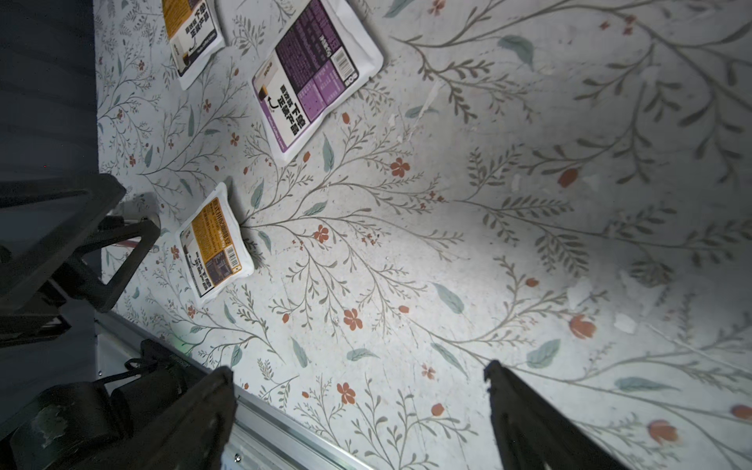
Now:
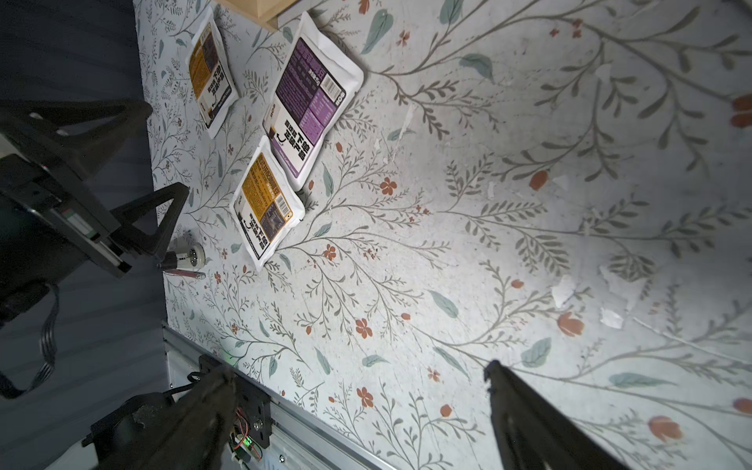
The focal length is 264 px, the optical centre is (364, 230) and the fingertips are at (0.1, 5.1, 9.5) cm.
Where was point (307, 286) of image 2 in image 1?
[289, 270]
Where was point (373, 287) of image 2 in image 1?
[369, 276]
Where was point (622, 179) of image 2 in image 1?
[654, 185]
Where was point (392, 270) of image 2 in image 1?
[394, 259]
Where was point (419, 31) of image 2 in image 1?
[456, 1]
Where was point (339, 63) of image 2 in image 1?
[356, 38]
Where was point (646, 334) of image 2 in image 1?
[657, 340]
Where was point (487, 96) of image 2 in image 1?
[524, 83]
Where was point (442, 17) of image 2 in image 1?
out of view
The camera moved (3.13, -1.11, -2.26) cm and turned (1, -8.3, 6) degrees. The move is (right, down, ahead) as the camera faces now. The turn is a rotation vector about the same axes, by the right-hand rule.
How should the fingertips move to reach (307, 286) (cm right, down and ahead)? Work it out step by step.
Same point in image 1: (289, 270)
Lens distortion: small
With the camera's turn undone = (289, 270) rotated by (-1, 8.3, -6) degrees = (333, 279)
Shift in x = 333 - 307 = 26 px
Pixels from centre = 333 - 364 = -31 px
Depth = (focal length · move right - pixels from centre · move ahead) / shift = (264 · 3.13 - (-31) · (-2.26)) / 26 = (826.32 - 70.06) / 26 = 756.26 / 26 = 29.1 cm
Right of the camera ≈ -6.3 cm
Down from the camera ≈ 5.8 cm
From the fingertips = (right, down, depth) - fingertips = (-6.3, 5.8, 29.1) - (0.1, 5.1, 9.5) = (-6.4, 0.7, 19.6) cm
Between the fingers? no
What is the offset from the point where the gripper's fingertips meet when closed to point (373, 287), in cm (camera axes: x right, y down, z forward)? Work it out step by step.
Same point in image 1: (369, 276)
Lens distortion: small
With the camera's turn undone = (369, 276) rotated by (-1, 8.3, -6) degrees = (413, 279)
Shift in x = 413 - 373 = 40 px
Pixels from centre = 413 - 364 = 49 px
Depth = (focal length · move right - pixels from centre · move ahead) / shift = (264 · 3.13 - 49 · (-2.26)) / 40 = (826.32 - (-110.74)) / 40 = 937.06 / 40 = 23.4 cm
Right of the camera ≈ 0.8 cm
Down from the camera ≈ 4.7 cm
From the fingertips = (right, down, depth) - fingertips = (0.8, 4.7, 23.4) - (0.1, 5.1, 9.5) = (0.7, -0.4, 13.9) cm
Between the fingers? no
